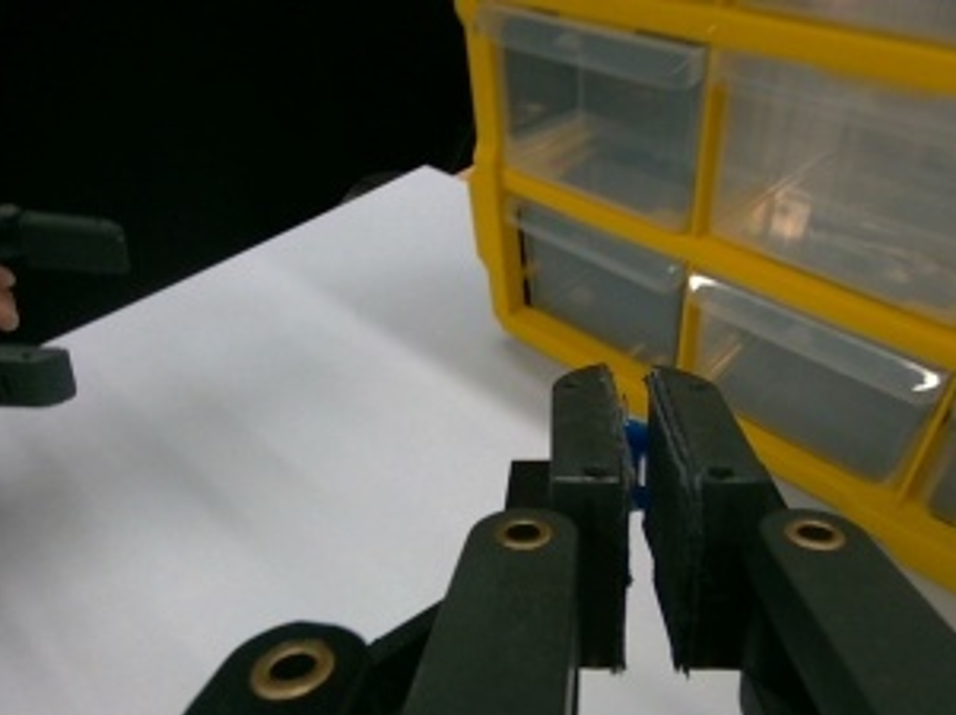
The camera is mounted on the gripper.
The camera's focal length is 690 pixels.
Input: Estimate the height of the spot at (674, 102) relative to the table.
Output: It's 17.7 cm up.
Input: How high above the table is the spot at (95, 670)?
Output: It's 0.0 cm up.
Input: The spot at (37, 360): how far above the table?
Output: Its height is 13.3 cm.
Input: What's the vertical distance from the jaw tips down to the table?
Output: The tips are 20.2 cm up.
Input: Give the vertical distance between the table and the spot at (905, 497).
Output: It's 3.0 cm up.
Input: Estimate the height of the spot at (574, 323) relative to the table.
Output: It's 2.9 cm up.
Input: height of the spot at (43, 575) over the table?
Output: Its height is 0.0 cm.
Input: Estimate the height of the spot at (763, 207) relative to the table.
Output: Its height is 14.1 cm.
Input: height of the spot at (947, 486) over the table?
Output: Its height is 4.5 cm.
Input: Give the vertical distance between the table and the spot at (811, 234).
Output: It's 13.7 cm up.
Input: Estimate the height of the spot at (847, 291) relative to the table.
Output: Its height is 12.0 cm.
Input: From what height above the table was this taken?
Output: The camera is at 28.2 cm.
